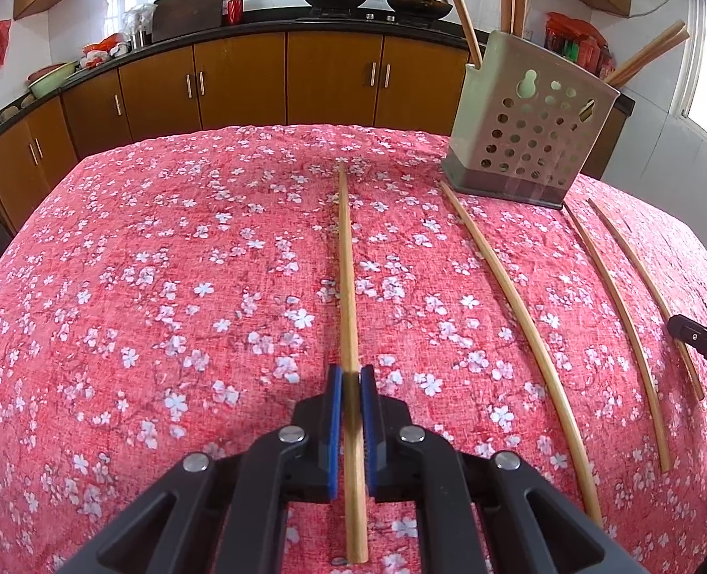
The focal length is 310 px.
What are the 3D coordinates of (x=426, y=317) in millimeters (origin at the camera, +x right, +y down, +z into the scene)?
(38, 15, 156)

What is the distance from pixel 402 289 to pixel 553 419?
10.8cm

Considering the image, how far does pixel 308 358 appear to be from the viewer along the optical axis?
13.5 cm

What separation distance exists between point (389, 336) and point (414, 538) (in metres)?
0.092

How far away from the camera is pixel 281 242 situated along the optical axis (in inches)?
7.24

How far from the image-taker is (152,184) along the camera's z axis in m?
0.224

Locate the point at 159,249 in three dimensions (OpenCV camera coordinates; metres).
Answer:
(-0.126, -0.025, 0.172)

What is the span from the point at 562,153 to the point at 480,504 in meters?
0.278

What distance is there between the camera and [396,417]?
88 millimetres

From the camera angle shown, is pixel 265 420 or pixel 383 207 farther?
pixel 383 207

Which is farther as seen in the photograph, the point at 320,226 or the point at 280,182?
the point at 280,182

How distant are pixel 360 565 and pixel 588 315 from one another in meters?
0.200

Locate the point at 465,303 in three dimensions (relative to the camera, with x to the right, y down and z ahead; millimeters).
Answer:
(62, 9, 164)

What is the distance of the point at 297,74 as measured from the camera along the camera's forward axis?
40.06 inches

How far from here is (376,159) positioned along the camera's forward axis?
0.266 metres

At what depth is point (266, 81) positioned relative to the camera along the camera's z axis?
1020mm

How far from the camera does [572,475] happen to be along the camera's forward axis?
9.9 cm

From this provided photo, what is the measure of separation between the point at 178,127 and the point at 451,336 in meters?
1.449

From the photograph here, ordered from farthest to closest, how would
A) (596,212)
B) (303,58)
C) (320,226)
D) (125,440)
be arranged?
(303,58)
(596,212)
(320,226)
(125,440)

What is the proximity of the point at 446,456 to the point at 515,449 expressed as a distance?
0.236 feet

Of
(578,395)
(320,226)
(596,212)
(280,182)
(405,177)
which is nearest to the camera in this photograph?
(578,395)

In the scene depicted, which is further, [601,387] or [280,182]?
[280,182]

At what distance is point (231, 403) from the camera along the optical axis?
0.117 m
